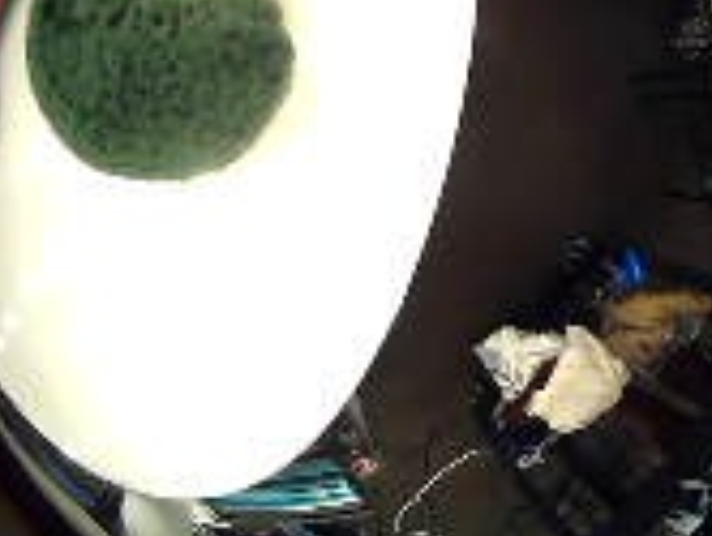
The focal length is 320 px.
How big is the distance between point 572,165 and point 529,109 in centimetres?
28.3

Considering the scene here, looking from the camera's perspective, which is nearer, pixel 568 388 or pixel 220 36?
pixel 220 36

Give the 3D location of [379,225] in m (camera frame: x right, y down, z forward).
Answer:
(0.015, -0.027, 0.211)

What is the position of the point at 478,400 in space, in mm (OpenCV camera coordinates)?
(398, 523, 1200)

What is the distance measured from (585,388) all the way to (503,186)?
0.724m

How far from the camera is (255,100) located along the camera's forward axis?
0.113 m

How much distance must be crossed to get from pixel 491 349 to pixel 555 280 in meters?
0.376

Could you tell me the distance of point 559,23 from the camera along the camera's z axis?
72.6 cm

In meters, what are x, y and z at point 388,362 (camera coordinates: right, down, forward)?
(0.091, 0.320, 1.167)

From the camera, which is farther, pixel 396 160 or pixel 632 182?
pixel 632 182

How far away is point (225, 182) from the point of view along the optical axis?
0.656ft

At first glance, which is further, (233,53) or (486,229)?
(486,229)

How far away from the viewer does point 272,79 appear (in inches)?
4.37

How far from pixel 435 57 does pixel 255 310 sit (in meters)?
0.204

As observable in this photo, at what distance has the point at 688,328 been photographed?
825 mm

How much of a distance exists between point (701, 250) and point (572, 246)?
1106 mm

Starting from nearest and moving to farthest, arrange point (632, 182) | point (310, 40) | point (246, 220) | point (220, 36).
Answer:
point (220, 36) → point (310, 40) → point (246, 220) → point (632, 182)

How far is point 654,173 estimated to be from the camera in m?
0.977

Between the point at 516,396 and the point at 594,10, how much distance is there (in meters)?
1.451

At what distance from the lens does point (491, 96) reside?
2.728 ft

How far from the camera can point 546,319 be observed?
1080 mm

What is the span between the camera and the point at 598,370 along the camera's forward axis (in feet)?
2.907

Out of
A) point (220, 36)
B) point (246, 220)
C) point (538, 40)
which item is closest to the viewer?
point (220, 36)
